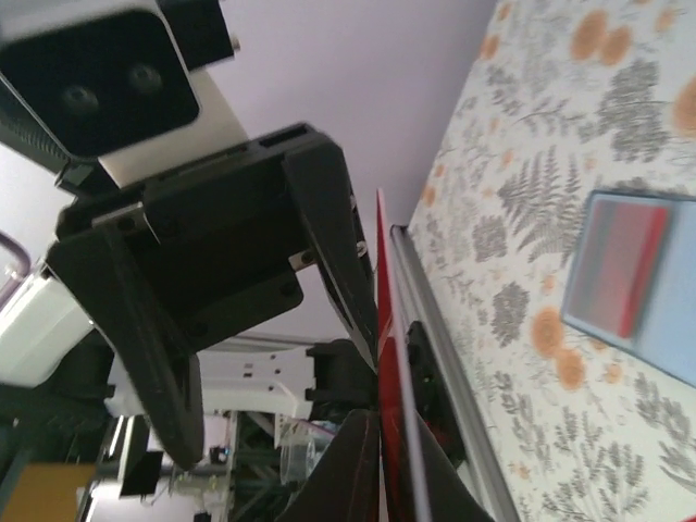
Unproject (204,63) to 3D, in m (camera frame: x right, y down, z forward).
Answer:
(-0.044, -0.061, 0.149)

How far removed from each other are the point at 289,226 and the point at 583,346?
255mm

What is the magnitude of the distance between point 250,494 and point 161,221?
3578mm

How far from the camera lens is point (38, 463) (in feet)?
12.892

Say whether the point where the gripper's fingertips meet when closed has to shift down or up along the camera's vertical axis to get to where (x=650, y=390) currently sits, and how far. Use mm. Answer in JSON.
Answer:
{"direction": "down", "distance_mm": 46}

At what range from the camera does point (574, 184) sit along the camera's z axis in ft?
1.210

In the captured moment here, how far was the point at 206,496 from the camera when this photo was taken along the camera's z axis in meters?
3.148

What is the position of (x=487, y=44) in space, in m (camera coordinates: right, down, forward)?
(0.169, -0.261, 0.551)

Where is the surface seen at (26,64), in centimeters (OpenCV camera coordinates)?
(-8.0, -4.9, 12.2)

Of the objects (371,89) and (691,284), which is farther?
(371,89)

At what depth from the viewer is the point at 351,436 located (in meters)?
0.077

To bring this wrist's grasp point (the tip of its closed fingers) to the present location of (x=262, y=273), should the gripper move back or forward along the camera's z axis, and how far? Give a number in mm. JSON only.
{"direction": "forward", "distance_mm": 100}

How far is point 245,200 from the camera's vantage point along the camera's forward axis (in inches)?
6.63

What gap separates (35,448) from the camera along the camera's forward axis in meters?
4.021

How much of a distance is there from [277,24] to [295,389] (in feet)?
1.411

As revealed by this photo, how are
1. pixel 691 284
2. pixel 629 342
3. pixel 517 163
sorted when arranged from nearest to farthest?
pixel 691 284 < pixel 629 342 < pixel 517 163

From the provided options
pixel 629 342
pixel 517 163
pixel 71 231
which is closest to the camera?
pixel 71 231

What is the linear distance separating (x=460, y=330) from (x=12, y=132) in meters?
0.428

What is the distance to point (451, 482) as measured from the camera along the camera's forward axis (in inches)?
2.39

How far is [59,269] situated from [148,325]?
3.5 centimetres

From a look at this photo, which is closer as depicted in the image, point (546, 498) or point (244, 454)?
point (546, 498)

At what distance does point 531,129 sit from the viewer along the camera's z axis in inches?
17.28

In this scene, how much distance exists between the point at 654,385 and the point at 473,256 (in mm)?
258

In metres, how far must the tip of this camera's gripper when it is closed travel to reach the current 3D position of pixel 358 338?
0.048

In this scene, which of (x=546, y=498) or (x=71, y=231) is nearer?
(x=71, y=231)

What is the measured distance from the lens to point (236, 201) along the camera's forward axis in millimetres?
167

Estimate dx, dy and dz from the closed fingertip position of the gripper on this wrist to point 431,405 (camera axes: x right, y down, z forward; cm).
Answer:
(8.6, 12.8, 42.6)
